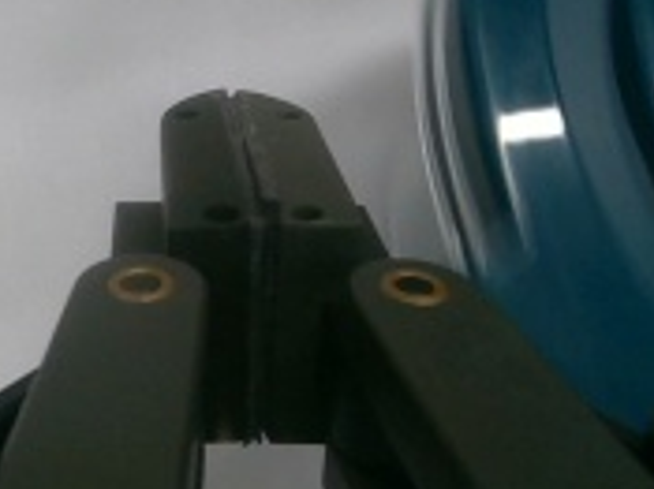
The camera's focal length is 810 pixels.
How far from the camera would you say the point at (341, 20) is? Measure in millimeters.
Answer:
175
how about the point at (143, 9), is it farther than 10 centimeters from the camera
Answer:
Yes.
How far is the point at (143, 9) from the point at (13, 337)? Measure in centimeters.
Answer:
7.5
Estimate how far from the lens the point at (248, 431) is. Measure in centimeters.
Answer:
9.2
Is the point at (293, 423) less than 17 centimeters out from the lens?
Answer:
Yes.
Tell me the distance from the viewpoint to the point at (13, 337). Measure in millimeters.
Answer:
131
